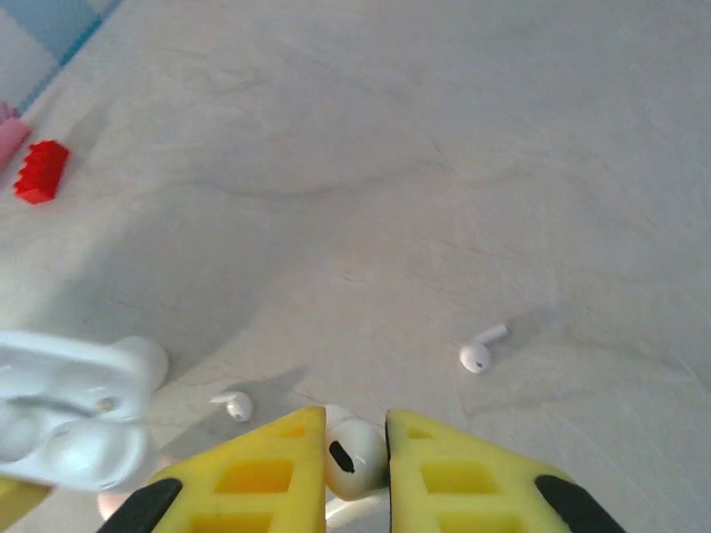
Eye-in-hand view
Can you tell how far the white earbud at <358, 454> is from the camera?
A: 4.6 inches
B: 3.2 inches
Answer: B
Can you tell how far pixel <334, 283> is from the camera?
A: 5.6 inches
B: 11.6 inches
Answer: B
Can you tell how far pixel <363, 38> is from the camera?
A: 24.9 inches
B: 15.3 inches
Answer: B
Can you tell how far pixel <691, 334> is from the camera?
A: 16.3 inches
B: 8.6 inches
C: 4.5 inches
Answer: B
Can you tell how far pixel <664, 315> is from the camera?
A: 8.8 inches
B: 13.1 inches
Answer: A
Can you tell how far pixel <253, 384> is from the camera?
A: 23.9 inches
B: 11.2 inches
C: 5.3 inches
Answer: B
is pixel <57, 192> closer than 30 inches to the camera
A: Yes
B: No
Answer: A
